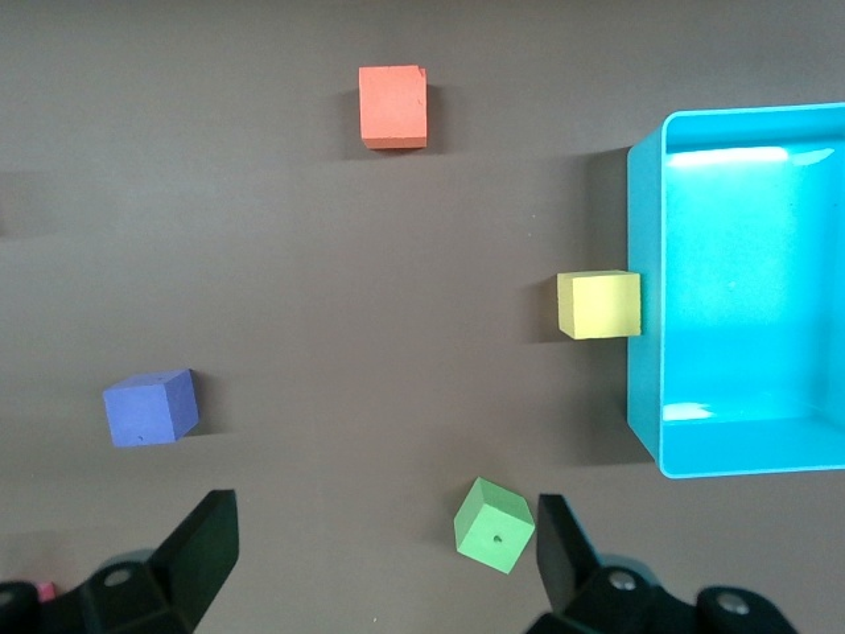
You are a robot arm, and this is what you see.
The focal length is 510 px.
Question: The green cube: offset from the fingertips, in the hand frame, in m?
Answer: 0.085 right, then 0.189 down, then 0.333 forward

